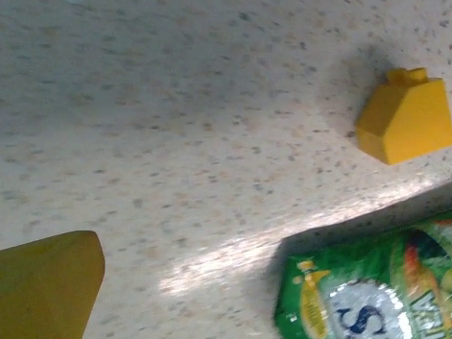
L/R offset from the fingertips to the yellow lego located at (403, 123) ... 5.0 cm right
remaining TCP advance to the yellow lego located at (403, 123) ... 6.8 cm
